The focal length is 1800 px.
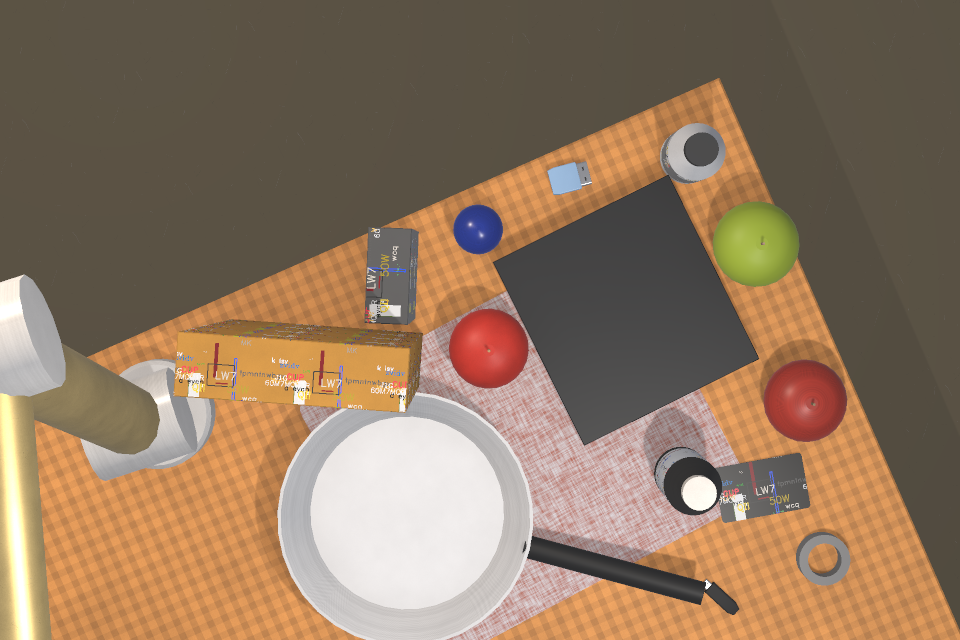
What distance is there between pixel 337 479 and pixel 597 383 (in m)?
0.27

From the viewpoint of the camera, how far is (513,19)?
2641 millimetres

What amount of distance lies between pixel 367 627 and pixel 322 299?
1.032ft

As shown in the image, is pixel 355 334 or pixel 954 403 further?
pixel 954 403

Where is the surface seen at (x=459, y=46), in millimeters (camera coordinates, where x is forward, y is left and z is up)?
(2643, 30, 401)

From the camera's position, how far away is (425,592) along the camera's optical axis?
173.3 centimetres

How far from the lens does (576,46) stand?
2.64 metres

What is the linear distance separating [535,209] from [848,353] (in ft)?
3.49

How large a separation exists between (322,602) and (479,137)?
1097 millimetres

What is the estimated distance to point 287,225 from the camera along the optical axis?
8.700ft

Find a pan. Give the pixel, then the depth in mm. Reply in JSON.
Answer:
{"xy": [422, 524], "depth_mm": 1731}

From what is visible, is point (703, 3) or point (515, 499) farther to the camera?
point (703, 3)

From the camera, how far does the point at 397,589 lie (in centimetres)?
173.3

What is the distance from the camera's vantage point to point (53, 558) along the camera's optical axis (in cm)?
173.9

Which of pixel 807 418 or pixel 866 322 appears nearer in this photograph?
pixel 807 418

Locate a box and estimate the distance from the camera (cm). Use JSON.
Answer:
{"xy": [391, 275], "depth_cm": 155.8}

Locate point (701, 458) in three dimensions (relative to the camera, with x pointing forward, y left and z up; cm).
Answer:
(164.3, -20.2, -12.6)

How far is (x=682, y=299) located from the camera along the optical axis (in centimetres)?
170.3

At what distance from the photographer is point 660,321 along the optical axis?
5.588 feet
